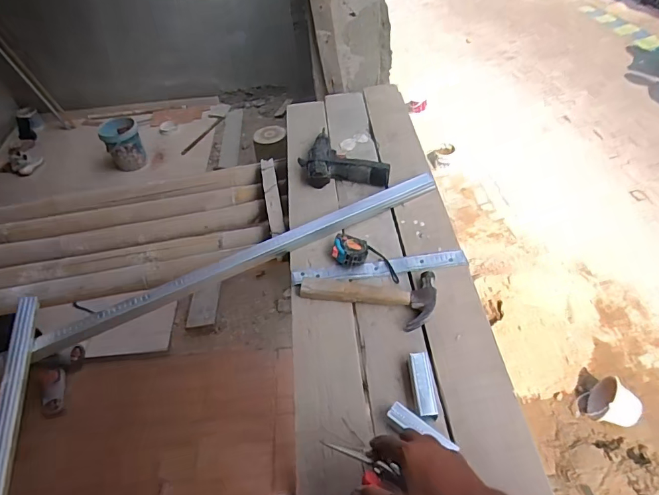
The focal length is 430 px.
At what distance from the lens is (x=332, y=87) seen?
135.2 cm

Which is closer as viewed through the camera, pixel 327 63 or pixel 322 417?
pixel 322 417

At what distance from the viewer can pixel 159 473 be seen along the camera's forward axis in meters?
1.993

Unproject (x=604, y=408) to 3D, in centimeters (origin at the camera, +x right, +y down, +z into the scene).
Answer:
(137.4, 80.2, 213.2)

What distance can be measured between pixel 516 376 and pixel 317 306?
2.000m

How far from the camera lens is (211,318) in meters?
2.526

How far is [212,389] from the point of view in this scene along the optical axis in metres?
2.407

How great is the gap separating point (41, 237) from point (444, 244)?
3.241 ft

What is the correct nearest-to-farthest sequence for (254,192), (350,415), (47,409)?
(350,415)
(254,192)
(47,409)

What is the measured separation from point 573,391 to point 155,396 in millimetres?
2268

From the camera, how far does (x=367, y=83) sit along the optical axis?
4.524 ft

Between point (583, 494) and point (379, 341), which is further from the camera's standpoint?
point (583, 494)

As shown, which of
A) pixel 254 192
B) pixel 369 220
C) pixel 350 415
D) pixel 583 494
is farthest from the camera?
pixel 583 494

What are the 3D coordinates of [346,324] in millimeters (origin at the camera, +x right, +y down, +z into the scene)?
(31, 139, 775)

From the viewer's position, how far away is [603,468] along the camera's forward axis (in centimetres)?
200.9

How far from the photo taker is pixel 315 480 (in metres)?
0.613

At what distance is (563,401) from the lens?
2.252 m

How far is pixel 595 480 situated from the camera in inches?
79.59

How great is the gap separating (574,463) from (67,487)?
241.5 cm

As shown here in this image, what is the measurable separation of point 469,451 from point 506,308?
201.5cm

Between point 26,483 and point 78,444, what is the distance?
0.786 ft

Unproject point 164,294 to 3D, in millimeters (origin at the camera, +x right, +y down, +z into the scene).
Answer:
(-321, 92, 833)

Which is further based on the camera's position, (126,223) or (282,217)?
(126,223)
